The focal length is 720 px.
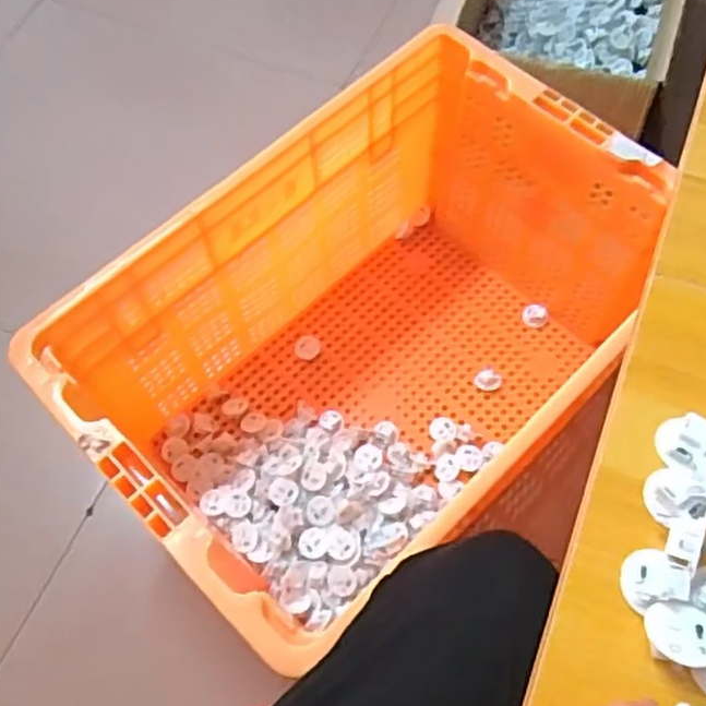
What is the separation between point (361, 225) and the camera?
3.165 feet

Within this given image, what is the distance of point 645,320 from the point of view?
0.43m

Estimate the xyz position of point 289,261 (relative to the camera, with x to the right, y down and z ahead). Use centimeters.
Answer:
(-7.8, -11.3, 88.9)

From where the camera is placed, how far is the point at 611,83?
0.95 meters

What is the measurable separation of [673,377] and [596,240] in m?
0.44

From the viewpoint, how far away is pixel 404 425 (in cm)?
92.5

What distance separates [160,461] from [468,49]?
0.60 meters

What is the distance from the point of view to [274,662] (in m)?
0.51

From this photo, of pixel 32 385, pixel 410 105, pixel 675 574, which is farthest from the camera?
pixel 410 105

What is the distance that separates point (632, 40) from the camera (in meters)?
1.17

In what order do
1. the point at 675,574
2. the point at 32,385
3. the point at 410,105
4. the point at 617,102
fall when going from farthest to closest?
the point at 617,102 → the point at 410,105 → the point at 32,385 → the point at 675,574

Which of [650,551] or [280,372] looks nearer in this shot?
[650,551]

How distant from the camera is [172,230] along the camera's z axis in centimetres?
70.9

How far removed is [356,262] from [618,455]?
0.67m

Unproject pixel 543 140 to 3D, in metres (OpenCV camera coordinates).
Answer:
(0.204, -0.228, 0.777)

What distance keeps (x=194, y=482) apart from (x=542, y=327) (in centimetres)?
50.0

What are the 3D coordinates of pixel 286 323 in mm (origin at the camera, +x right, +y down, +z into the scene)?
(-90, -40, 973)

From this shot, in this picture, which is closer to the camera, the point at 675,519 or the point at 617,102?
the point at 675,519

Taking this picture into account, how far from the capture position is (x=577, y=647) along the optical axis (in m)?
0.34

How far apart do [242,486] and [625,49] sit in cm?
91.9

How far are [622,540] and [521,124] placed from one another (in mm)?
550

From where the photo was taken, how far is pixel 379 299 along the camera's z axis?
3.301 ft

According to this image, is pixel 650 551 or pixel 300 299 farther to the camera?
pixel 300 299
